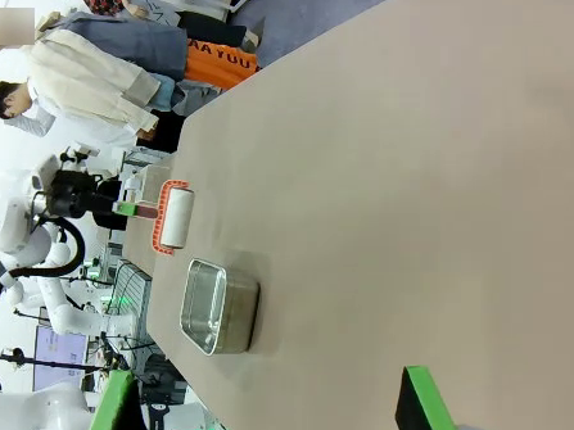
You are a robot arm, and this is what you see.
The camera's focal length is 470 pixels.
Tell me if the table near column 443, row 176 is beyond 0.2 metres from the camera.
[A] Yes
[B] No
[A] Yes
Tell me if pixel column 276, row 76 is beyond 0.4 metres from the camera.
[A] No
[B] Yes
[B] Yes
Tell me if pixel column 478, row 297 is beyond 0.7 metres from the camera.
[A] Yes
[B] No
[B] No
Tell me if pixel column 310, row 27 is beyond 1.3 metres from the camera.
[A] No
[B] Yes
[B] Yes
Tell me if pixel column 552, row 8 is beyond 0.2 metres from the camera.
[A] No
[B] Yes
[B] Yes
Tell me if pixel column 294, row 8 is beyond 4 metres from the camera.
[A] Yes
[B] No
[B] No
